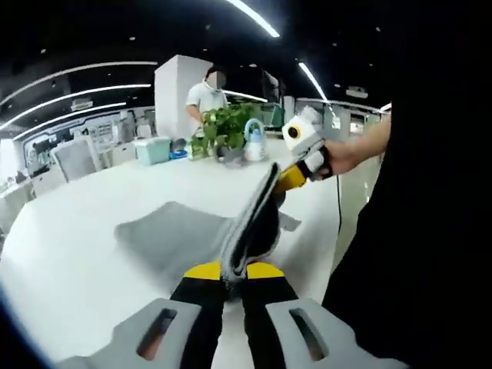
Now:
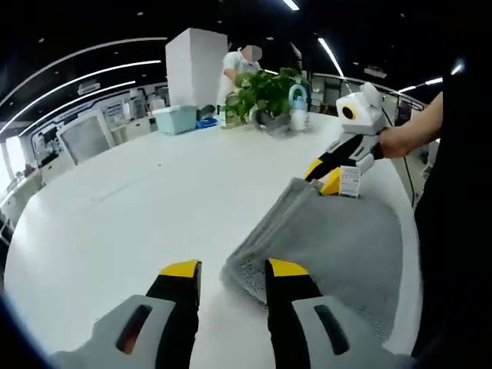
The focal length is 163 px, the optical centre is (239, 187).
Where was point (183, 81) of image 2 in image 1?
[169, 107]
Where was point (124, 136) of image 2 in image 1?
[111, 159]
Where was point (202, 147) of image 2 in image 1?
[166, 178]
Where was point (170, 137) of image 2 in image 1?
[146, 166]
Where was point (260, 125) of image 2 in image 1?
[219, 158]
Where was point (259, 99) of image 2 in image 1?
[218, 135]
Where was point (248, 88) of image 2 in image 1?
[212, 123]
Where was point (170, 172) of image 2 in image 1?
[138, 197]
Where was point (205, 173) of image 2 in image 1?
[160, 199]
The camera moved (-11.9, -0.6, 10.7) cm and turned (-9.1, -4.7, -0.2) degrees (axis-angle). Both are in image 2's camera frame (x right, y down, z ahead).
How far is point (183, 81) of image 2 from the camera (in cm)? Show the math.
Same point in image 1: (169, 107)
Lens distortion: too large to triangulate
Estimated depth ≈ 267.6 cm
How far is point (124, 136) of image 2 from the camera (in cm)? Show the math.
Same point in image 1: (111, 159)
Lens distortion: too large to triangulate
Estimated depth ≈ 192.5 cm
